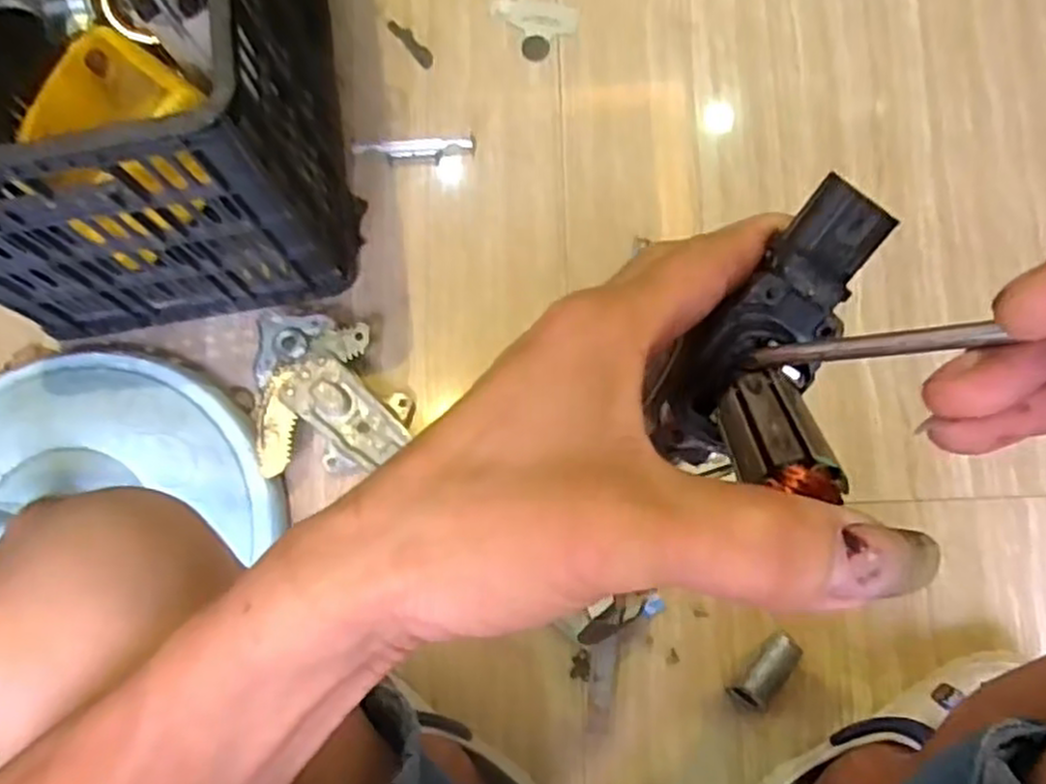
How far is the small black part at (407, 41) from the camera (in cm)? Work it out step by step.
Edge pixels: (390, 19), (432, 66)
Real span ≈ 6.9 cm
Span in pixels = sqrt((432 - 390)^2 + (66 - 19)^2) = 63 px
Focal length ≈ 750 px
Depth = focal length * real span / span in pixels = 750 * 6.9 / 63 = 82.1 cm
